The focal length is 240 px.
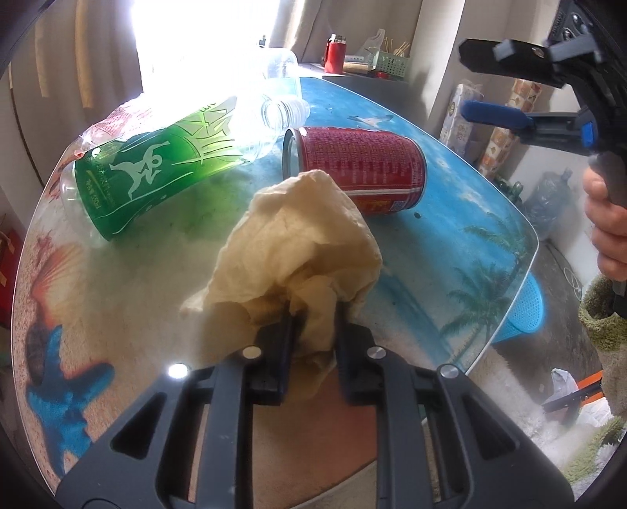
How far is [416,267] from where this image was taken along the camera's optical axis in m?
0.16

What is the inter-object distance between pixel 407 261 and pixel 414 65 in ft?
4.86

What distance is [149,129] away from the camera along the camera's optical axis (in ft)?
0.40

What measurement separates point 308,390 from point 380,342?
49 mm

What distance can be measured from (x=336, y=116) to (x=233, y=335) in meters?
0.32

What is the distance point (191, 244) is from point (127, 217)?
0.05 metres

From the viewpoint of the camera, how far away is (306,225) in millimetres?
94

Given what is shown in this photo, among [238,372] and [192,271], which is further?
[192,271]

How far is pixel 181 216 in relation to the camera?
0.16m

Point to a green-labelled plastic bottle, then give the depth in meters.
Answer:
(157, 172), 0.129 meters

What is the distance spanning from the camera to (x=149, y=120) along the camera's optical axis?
186mm

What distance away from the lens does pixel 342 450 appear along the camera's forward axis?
8.7cm

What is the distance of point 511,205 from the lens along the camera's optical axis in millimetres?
253

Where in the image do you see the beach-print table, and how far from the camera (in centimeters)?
(451, 242), 18.4 centimeters

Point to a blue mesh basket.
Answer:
(521, 309)

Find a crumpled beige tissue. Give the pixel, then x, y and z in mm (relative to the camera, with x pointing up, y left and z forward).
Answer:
(298, 242), at (2, 6, 92)

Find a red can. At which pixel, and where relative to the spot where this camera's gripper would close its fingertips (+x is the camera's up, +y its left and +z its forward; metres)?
[357, 168], offset (0.080, -0.024, 0.000)

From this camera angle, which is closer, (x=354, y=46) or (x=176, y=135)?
(x=176, y=135)

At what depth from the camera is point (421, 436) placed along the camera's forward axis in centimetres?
4.1

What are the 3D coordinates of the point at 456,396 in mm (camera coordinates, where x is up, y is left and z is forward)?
(-44, -41, 52)

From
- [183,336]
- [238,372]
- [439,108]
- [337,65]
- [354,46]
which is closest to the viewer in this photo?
[238,372]

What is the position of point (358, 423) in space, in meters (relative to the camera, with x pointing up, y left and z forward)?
(-0.089, -0.022, 0.097)
